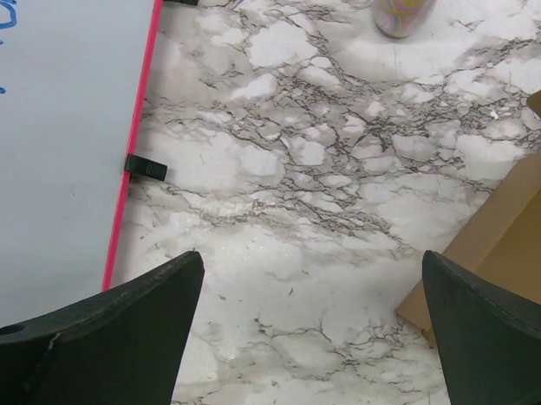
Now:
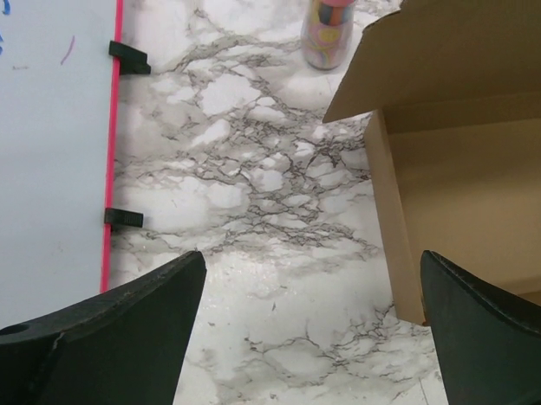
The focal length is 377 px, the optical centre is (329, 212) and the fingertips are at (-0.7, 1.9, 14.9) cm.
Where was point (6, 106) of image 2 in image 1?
[30, 16]
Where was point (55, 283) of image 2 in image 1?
[62, 229]
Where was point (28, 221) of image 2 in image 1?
[40, 156]
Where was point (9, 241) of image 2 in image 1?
[16, 176]
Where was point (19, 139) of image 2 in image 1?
[41, 58]
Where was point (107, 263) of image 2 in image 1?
[120, 215]
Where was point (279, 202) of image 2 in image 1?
[316, 179]
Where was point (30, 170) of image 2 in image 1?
[50, 97]
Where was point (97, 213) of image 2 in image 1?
[117, 158]
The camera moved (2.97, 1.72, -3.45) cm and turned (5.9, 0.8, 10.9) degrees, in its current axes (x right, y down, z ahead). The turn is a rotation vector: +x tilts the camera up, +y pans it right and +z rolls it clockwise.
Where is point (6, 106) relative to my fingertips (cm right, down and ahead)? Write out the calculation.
Same point in image 1: (30, 16)
Lens distortion: small
With the camera's turn undone = (30, 16) rotated by (-5.9, -0.8, -10.9) degrees = (6, 118)
Parallax in y = 118 − 106 = 12 px
Pixels from centre = 118 − 212 = -94 px
Depth = (focal length × move down − pixels from centre × move ahead) ÷ parallax = (377 × 1.72 − (-94) × (-3.45)) ÷ 12 = (648.44 − 324.3) ÷ 12 = 324.14 ÷ 12 = 27.0 cm
Right of the camera ≈ -23.5 cm
Down from the camera ≈ -7.7 cm
Offset = (right, down, depth) − fingertips = (-23.5, -7.7, 27.0) − (-0.7, 1.9, 14.9) = (-22.8, -9.6, 12.1) cm
Between the fingers? no
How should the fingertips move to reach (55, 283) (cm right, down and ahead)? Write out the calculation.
Same point in image 1: (62, 229)
Lens distortion: small
With the camera's turn undone = (62, 229) rotated by (-5.9, -0.8, -10.9) degrees = (61, 321)
Parallax in y = 321 − 283 = 38 px
Pixels from centre = 321 − 212 = 109 px
Depth = (focal length × move down − pixels from centre × move ahead) ÷ parallax = (377 × 1.72 − 109 × (-3.45)) ÷ 38 = (648.44 − (-376.05)) ÷ 38 = 1024.49 ÷ 38 = 27.0 cm
Right of the camera ≈ -19.9 cm
Down from the camera ≈ 5.1 cm
Offset = (right, down, depth) − fingertips = (-19.9, 5.1, 27.0) − (-0.7, 1.9, 14.9) = (-19.2, 3.2, 12.1) cm
Between the fingers? no
